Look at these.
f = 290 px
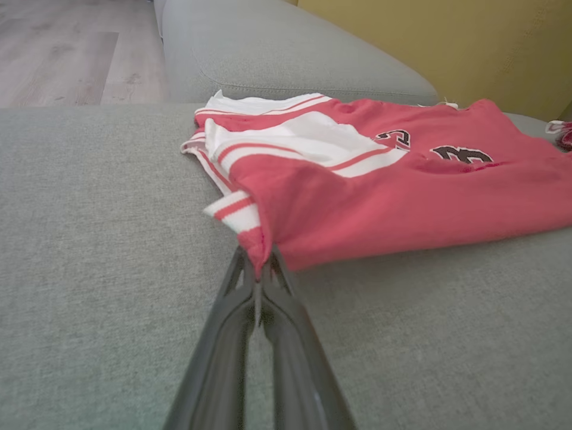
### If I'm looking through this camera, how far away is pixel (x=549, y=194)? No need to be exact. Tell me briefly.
Maybe 258 millimetres.

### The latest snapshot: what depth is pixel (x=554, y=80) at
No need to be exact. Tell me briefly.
650 millimetres, roughly.

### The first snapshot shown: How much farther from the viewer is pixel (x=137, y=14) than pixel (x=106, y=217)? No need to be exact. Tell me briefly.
Pixel (x=137, y=14) sits 1986 millimetres further back.

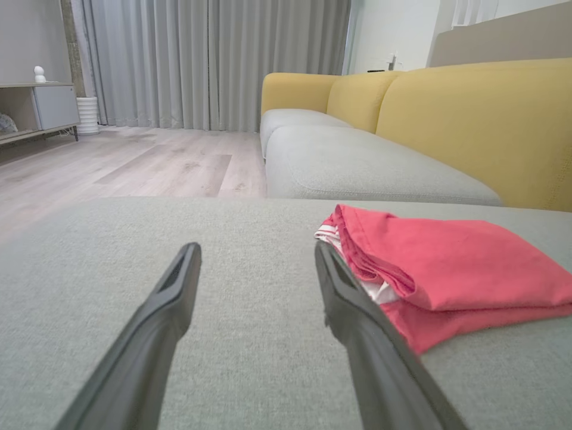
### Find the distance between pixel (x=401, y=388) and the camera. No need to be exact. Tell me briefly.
59 millimetres from the camera.

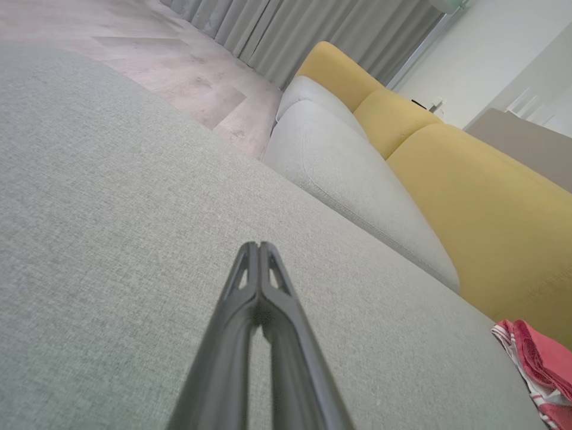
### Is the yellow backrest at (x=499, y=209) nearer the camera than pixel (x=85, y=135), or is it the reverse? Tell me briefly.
Pixel (x=85, y=135) is closer to the camera.

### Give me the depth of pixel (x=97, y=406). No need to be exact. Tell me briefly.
It's 113 millimetres away.

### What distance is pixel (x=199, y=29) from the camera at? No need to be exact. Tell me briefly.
Somewhere near 3138 millimetres.

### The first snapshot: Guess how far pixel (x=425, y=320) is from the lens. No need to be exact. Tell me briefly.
That's 153 millimetres.

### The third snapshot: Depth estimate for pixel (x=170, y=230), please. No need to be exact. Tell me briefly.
203 millimetres from the camera.

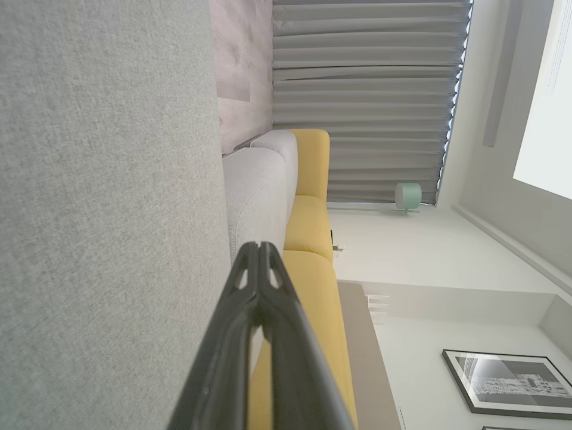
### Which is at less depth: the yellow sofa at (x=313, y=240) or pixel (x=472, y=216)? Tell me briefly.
The yellow sofa at (x=313, y=240) is in front.

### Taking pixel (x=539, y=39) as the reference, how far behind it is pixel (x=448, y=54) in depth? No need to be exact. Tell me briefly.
Roughly 679 millimetres farther from the camera.

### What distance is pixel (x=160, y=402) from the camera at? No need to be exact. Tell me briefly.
About 202 millimetres.

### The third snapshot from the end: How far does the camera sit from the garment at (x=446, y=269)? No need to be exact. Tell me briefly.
265 millimetres, roughly.

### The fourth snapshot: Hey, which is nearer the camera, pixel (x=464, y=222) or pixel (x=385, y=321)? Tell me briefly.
Pixel (x=385, y=321) is the nearer one.

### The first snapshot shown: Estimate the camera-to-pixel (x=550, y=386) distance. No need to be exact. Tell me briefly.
Pixel (x=550, y=386) sits about 145 millimetres away.

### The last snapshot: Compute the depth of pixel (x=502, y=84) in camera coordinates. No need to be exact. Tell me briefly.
Roughly 2982 millimetres.

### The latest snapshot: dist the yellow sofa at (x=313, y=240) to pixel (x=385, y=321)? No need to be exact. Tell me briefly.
I'd say 772 millimetres.

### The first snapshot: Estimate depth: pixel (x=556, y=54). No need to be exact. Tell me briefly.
Depth: 604 millimetres.

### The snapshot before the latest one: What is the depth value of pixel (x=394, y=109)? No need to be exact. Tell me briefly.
About 1943 millimetres.

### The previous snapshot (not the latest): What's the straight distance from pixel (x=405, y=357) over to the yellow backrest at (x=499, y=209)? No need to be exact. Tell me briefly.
Just about 821 millimetres.

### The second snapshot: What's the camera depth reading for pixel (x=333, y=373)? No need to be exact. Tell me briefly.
About 197 millimetres.

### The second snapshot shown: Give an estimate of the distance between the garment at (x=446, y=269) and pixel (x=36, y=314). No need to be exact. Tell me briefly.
It comes to 351 millimetres.

